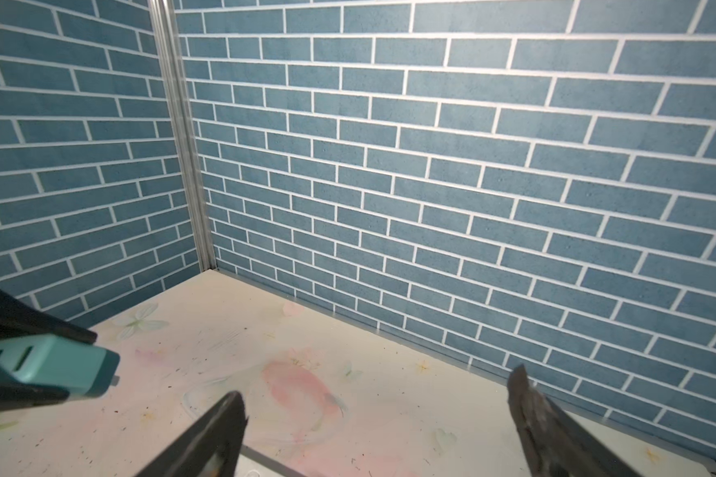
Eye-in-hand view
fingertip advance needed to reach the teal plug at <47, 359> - 3.1 centimetres.
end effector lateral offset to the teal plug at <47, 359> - 15.9 centimetres left.
